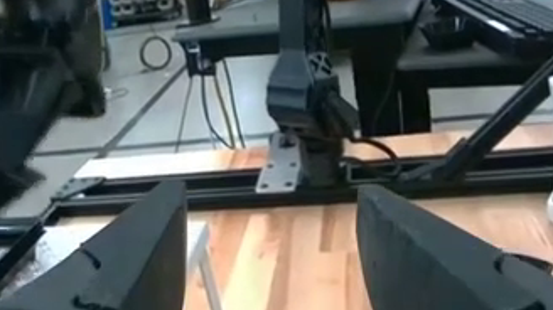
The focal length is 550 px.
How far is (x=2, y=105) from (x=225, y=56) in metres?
0.751

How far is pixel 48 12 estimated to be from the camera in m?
0.313

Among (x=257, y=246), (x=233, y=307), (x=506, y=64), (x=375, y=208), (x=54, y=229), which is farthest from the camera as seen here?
(x=506, y=64)

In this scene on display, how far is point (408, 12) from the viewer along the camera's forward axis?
912 mm

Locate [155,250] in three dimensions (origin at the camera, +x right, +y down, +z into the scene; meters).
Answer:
(-0.017, 0.013, 0.077)

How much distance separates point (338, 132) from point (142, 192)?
0.284 m

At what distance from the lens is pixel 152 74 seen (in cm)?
431.6

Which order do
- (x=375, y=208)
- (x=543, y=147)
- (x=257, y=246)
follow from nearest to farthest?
(x=375, y=208) → (x=257, y=246) → (x=543, y=147)

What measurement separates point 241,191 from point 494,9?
61.7cm

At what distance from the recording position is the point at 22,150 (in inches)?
12.71

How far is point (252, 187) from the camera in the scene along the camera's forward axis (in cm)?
69.9

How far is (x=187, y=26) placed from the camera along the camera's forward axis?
3.594 feet

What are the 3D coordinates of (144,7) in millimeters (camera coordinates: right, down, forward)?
(-1315, -1461, 5222)

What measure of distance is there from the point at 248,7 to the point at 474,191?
0.677 metres

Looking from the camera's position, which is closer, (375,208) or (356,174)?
(375,208)

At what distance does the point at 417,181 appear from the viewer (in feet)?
2.123

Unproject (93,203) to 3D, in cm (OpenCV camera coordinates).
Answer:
(-24.6, 6.4, 71.9)

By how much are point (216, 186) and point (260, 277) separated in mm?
207

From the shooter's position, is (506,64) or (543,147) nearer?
(543,147)

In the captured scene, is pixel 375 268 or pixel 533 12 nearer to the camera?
pixel 375 268

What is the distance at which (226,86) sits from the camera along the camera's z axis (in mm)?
1341

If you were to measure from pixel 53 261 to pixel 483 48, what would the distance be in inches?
31.21

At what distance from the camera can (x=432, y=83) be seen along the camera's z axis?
91.2 cm
